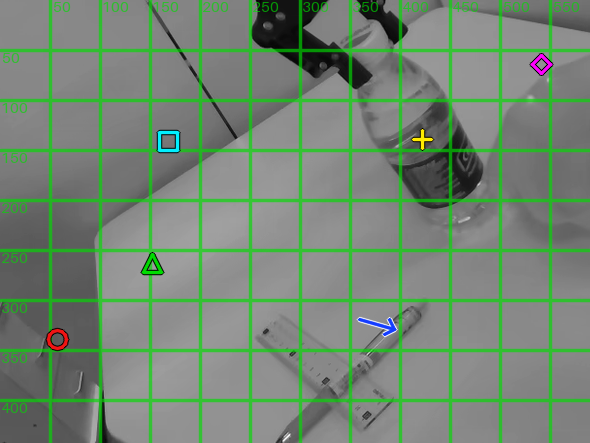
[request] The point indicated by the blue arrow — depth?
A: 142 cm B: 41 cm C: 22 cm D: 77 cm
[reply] B
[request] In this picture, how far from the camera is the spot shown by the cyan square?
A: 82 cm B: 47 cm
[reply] A
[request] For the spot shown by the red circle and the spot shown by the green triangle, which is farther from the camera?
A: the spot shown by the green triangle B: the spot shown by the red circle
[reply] B
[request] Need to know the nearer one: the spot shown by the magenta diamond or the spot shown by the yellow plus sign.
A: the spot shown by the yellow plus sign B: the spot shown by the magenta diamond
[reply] A
